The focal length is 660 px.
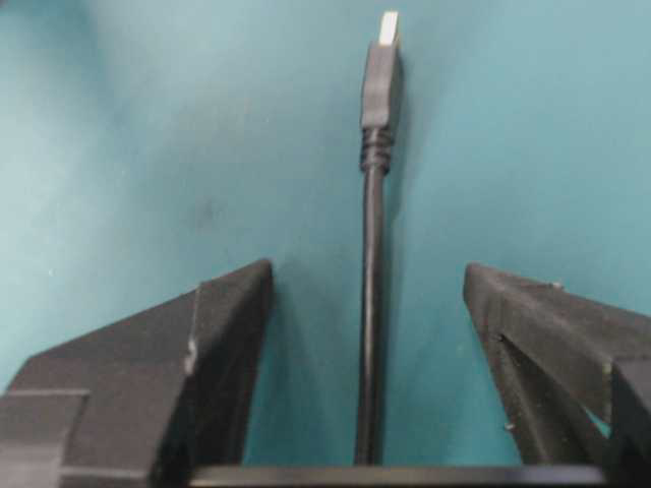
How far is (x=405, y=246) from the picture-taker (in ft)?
0.494

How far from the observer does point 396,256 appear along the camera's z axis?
0.150 m

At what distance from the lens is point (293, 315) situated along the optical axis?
5.73 inches

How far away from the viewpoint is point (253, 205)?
0.155 metres

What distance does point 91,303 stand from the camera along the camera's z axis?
0.479 feet

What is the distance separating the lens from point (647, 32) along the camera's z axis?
17.0cm

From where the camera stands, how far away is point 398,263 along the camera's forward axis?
0.149m

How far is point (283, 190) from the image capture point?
15.6cm
